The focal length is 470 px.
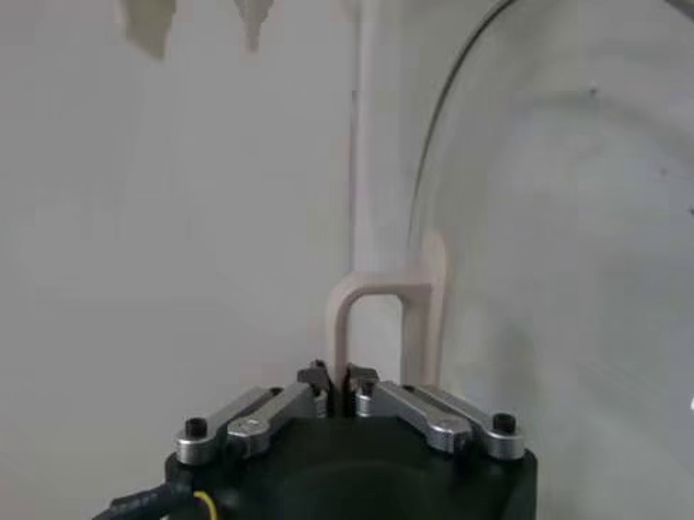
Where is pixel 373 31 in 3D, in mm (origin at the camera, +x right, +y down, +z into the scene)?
(27, -240, 497)

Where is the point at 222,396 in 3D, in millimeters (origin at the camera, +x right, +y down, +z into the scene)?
(-181, 198, 660)

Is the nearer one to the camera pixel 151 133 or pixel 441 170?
pixel 441 170

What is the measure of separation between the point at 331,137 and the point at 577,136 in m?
0.427

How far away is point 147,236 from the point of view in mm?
576

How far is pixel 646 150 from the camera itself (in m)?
0.167

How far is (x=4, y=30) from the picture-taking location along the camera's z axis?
48.2 centimetres

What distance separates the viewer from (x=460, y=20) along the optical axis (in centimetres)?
29.5

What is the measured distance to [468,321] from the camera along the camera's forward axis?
296 mm

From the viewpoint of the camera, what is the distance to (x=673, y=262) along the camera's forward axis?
0.159m

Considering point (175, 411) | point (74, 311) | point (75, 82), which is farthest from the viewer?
point (175, 411)

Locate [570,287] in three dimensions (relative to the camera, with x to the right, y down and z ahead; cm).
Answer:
(9.4, 1.2, 20.5)

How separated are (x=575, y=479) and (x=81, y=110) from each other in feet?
1.908

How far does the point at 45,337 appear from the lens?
0.579 metres

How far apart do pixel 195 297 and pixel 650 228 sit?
0.544 metres

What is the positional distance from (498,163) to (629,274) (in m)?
0.103

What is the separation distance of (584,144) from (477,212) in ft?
0.303

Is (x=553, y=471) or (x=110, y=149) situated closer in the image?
(x=553, y=471)

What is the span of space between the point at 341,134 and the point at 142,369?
0.416 meters

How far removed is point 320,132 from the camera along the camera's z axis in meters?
0.591

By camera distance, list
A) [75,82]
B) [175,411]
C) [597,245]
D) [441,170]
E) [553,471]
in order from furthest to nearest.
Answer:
[175,411] > [75,82] > [441,170] > [553,471] > [597,245]

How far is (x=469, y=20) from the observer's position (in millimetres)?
281

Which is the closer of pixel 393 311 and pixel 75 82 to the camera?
pixel 393 311
